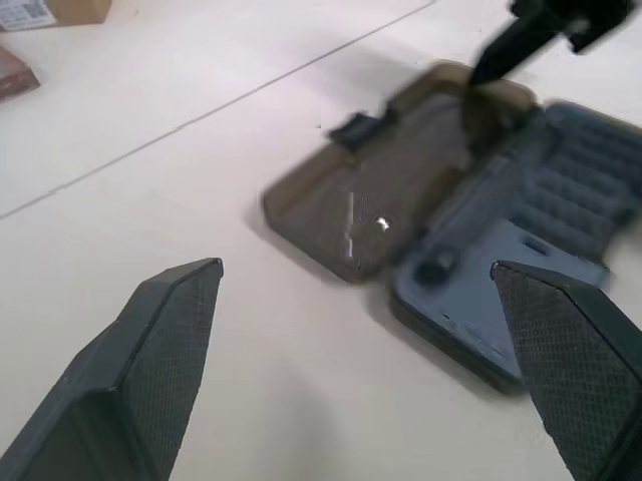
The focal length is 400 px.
Query: Depth check: is the surface at (420,236) in front of the surface at (573,40) from the camera's point of view?
Result: Yep.
Query: quick check: the surface at (142,459) or the surface at (502,126) closer to cam?
Result: The surface at (142,459) is nearer the lens.
Query: Distance of the surface at (471,158) from the lens? Report lengths in cm.
Result: The camera is 24.4 centimetres from the surface at (471,158).
Query: Say the depth of the surface at (512,188). Report lengths in cm.
Result: The depth is 21.5 centimetres.
